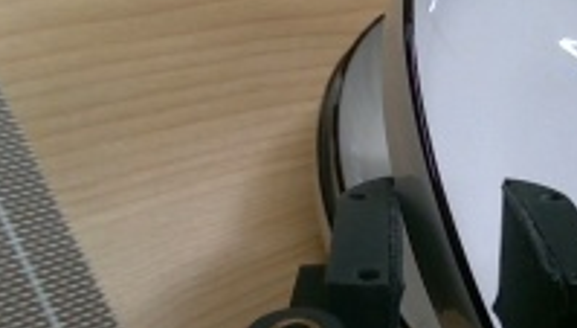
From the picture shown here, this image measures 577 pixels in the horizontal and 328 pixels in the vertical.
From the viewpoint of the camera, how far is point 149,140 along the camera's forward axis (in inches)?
7.59

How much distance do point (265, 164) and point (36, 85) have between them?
6.7cm

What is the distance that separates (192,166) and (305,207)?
3.7 centimetres

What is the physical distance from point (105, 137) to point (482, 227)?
10.8 cm

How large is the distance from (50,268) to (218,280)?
4.1cm

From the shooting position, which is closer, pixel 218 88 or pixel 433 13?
pixel 433 13

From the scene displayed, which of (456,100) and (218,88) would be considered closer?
(456,100)

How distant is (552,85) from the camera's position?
0.176 meters

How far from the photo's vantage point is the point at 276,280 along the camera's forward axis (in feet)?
0.599

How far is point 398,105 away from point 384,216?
0.018 meters

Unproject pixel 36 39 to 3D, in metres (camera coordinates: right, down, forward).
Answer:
(-0.071, -0.036, 0.198)

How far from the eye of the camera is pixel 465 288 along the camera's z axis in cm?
8.3

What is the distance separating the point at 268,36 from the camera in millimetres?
241

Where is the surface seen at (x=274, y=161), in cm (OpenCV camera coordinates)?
(-0.4, -0.1, 20.8)

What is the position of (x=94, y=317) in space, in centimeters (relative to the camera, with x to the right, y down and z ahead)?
(-4.5, 3.7, 15.7)

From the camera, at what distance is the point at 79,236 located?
0.168m

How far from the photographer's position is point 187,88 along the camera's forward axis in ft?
0.689

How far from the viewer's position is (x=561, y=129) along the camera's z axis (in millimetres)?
172

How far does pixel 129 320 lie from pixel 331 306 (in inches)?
3.83

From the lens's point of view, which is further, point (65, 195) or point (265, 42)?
point (265, 42)

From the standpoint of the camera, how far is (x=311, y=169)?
0.696 ft

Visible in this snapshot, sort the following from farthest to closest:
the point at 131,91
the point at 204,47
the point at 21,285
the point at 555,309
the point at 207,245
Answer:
the point at 204,47, the point at 131,91, the point at 207,245, the point at 21,285, the point at 555,309

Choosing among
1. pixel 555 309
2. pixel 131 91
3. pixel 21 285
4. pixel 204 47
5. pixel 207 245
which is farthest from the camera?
pixel 204 47
